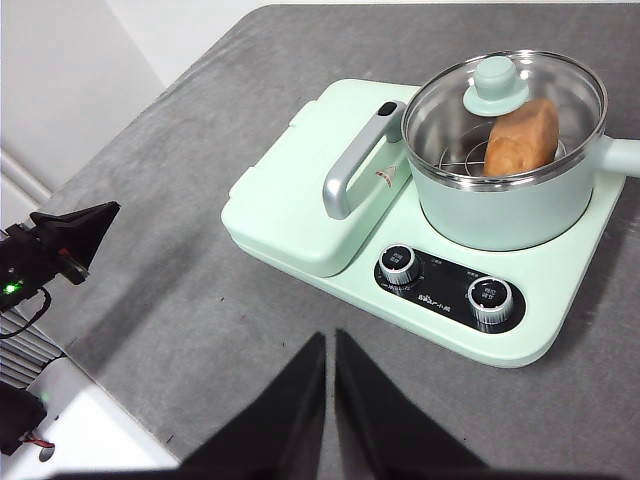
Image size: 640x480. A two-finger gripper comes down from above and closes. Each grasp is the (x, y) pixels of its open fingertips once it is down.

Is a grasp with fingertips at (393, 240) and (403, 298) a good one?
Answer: Yes

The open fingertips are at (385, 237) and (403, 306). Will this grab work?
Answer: Yes

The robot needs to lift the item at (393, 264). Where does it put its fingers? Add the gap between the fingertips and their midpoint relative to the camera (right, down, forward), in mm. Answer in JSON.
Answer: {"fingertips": [[387, 236], [414, 303]], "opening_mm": 80, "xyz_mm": [66, 27, 414]}

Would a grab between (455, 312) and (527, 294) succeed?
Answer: Yes

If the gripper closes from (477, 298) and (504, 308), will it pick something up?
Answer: No

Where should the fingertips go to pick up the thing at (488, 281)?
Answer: [[456, 305], [527, 301]]

